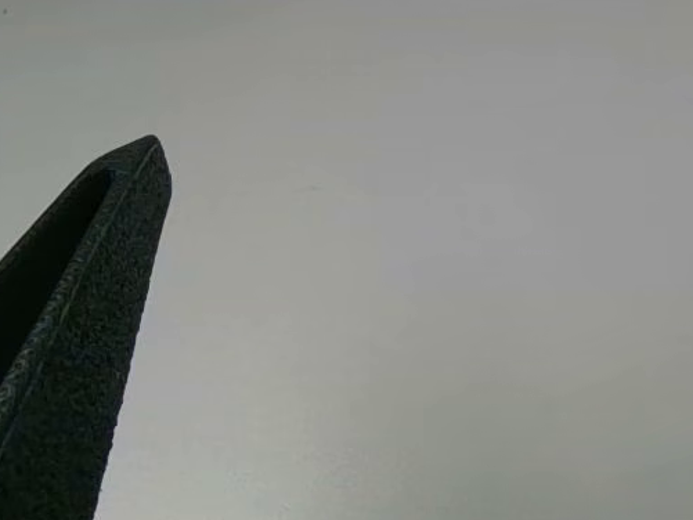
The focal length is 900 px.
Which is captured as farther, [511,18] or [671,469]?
[511,18]

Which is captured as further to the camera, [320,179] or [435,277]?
[320,179]

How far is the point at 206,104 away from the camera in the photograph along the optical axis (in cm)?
37.4

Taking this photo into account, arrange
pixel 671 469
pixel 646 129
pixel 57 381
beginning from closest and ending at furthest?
pixel 57 381
pixel 671 469
pixel 646 129

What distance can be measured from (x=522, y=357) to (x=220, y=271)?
4.12 inches

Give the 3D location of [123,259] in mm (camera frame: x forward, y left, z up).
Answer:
(109, 26, 0)

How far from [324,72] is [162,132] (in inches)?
2.82

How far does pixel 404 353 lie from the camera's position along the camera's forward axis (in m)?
0.27

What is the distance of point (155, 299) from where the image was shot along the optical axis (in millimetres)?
298

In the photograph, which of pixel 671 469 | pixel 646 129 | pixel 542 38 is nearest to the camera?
pixel 671 469

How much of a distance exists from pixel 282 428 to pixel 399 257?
0.235 feet

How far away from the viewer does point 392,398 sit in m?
0.26

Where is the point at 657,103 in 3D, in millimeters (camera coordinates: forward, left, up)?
(342, -125, 63)

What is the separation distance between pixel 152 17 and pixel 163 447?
241 millimetres

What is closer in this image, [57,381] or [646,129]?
[57,381]

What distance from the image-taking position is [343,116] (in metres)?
0.36

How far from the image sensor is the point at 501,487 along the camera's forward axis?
9.29 inches

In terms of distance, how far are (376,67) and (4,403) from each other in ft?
1.03

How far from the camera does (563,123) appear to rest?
0.34 metres

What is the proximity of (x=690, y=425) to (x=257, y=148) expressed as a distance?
190 millimetres

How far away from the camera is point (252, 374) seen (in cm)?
27.3

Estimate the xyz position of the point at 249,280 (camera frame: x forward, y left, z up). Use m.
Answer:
(0.301, 0.031, -0.006)

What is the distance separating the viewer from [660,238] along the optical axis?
11.41 inches
